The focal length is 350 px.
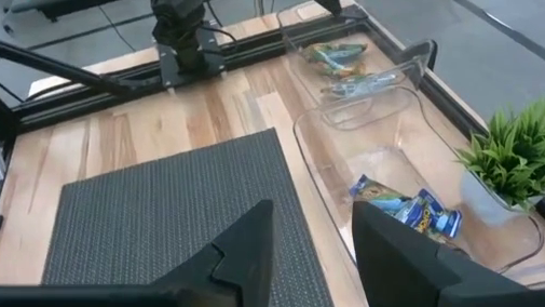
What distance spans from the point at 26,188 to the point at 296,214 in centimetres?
45.5

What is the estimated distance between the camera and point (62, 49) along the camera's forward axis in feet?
8.468

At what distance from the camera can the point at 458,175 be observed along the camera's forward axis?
478 millimetres

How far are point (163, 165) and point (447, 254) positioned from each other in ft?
1.792

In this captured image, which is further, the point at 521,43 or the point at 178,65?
the point at 521,43

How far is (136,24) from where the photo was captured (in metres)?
2.681

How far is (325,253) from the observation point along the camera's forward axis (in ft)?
1.423

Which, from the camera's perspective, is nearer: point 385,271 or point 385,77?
point 385,271

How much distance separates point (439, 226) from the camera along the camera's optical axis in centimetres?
40.2

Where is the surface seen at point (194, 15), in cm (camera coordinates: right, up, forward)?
(-13.8, 24.5, 62.8)

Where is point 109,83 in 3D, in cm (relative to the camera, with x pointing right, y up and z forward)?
(-30.8, 13.2, 67.1)

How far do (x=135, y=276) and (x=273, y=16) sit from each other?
64.0cm

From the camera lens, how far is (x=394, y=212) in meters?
0.429

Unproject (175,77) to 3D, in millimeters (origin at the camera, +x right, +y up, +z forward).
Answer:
(-190, 149, 695)

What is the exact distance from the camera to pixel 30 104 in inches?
28.02

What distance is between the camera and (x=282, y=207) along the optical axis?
0.489m

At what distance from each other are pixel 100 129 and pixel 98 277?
0.304 m

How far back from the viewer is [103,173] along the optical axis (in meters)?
0.583

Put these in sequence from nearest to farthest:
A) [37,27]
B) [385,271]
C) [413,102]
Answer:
1. [385,271]
2. [413,102]
3. [37,27]

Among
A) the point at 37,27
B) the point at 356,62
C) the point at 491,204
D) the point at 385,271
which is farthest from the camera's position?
the point at 37,27

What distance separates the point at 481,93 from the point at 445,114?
1.485m

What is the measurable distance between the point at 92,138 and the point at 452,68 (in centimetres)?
191.1

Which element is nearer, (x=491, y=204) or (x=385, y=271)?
(x=385, y=271)
